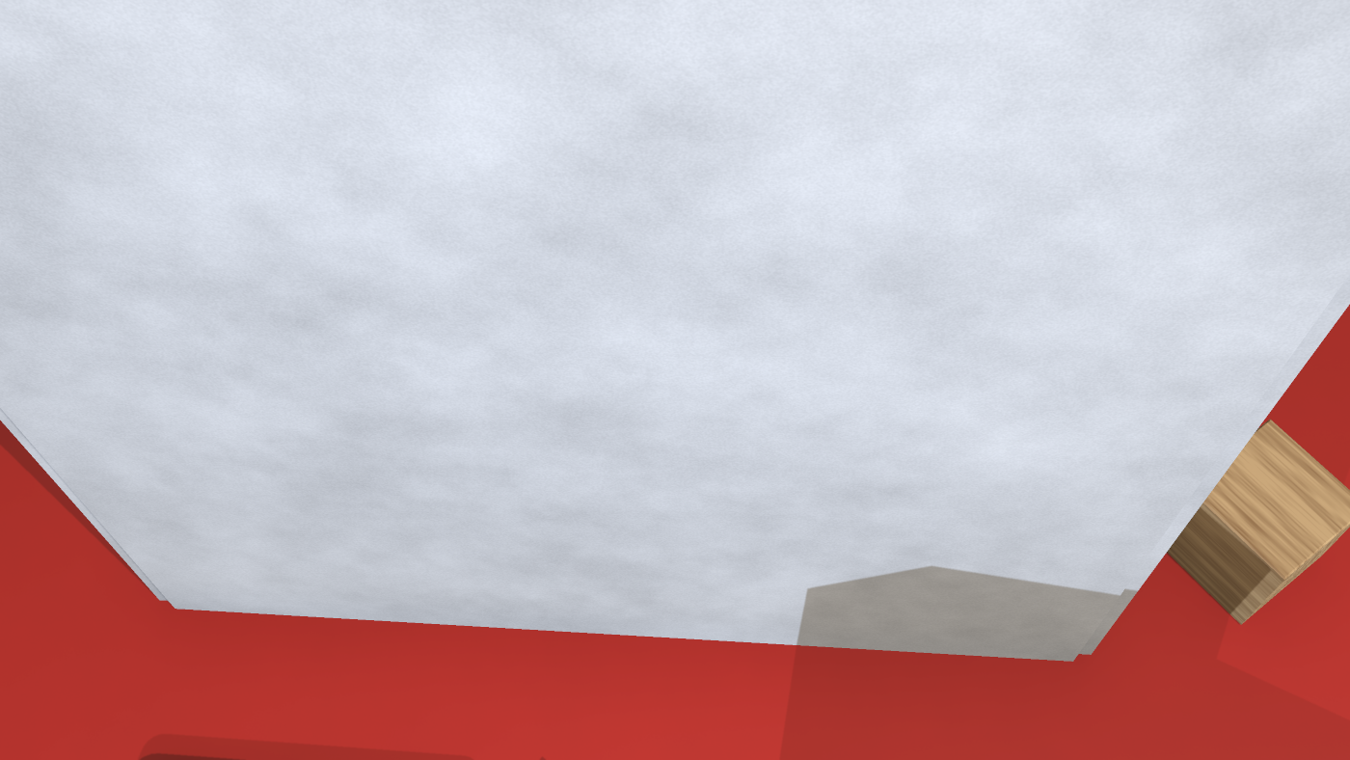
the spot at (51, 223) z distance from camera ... 14.4 inches
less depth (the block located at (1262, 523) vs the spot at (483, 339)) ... The spot at (483, 339)
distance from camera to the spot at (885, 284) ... 14.4 inches
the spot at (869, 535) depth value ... 19.7 inches
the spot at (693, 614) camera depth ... 22.8 inches
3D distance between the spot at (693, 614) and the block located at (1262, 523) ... 9.3 inches
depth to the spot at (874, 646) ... 23.6 inches
